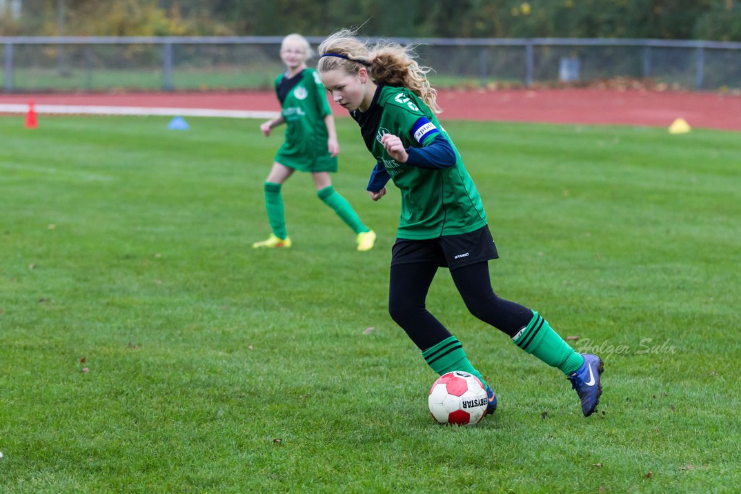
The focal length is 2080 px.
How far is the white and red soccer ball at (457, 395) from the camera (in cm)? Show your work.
Edges: (427, 398), (487, 398)
Real size ≈ 27.2 cm
Size in the image = 487 - 427 = 60 px
Depth = focal length × real size / size in the image = 2080 × 27.2 / 60 = 942.9 cm
